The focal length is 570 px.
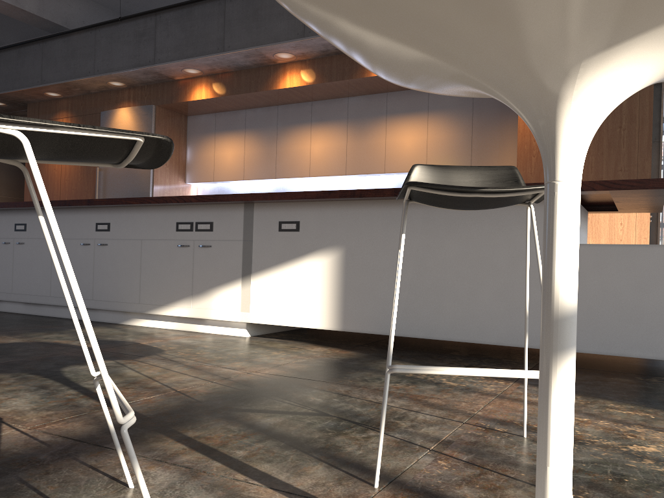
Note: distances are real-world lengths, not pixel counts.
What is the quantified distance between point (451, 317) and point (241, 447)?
6.06 ft

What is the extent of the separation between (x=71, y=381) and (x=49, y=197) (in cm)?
667

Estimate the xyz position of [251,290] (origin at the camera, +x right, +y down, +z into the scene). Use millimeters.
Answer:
(-700, 192, 3848)

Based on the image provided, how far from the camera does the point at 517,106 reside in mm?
855

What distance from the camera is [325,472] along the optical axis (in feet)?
4.67

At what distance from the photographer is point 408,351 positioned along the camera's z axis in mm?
3511

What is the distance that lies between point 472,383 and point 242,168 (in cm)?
534

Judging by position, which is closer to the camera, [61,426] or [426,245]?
[61,426]

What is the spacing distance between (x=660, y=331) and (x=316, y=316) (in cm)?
192

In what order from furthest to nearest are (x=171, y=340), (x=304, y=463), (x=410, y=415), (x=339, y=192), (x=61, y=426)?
(x=171, y=340) > (x=339, y=192) > (x=410, y=415) > (x=61, y=426) > (x=304, y=463)

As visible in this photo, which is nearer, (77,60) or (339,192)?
(339,192)

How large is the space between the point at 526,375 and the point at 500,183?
0.60 m

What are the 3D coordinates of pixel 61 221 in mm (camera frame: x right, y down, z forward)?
(-2439, -331, 4744)

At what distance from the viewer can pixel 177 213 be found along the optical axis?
13.7 ft

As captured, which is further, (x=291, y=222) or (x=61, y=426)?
(x=291, y=222)

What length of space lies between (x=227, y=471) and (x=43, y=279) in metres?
4.16

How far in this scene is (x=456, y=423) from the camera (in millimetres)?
1904

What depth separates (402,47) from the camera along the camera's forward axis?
871 millimetres

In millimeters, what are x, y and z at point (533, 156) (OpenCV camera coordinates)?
(1569, -928, 5078)

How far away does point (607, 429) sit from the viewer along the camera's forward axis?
1.89 meters

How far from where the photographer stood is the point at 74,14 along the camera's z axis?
296 inches

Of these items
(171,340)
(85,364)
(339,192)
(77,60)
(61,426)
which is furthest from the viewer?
(77,60)

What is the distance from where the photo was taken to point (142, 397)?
2.13 m
